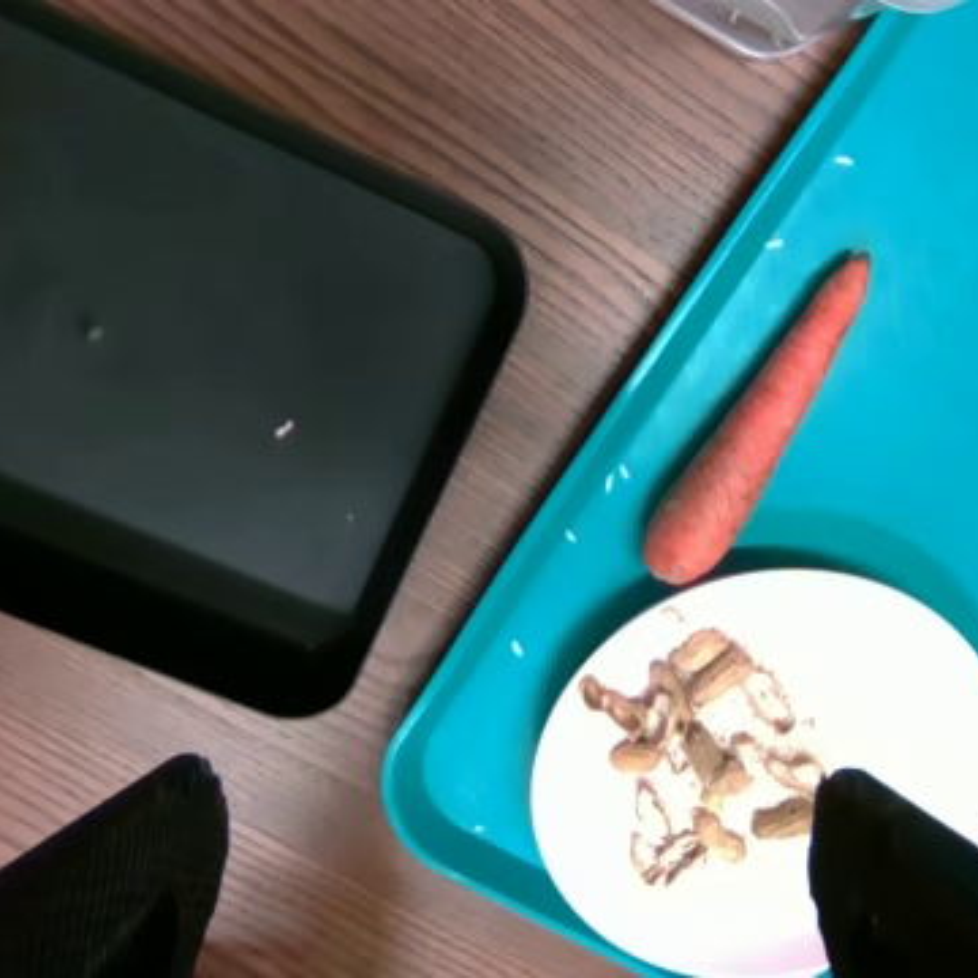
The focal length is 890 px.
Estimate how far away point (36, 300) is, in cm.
30.5
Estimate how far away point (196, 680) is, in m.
0.31
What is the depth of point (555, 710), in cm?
33.4
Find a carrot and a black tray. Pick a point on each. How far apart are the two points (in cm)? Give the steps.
Carrot: at (696, 525), depth: about 30.6 cm
Black tray: at (88, 362), depth: about 31.1 cm
Gap in the image plane: about 22.2 cm
Depth gap = 31.1 - 30.6 = 0.5 cm
Total distance = sqrt(gap in the image plane^2 + depth gap^2) = sqrt(22.2^2 + 0.5^2) = 22.2 cm
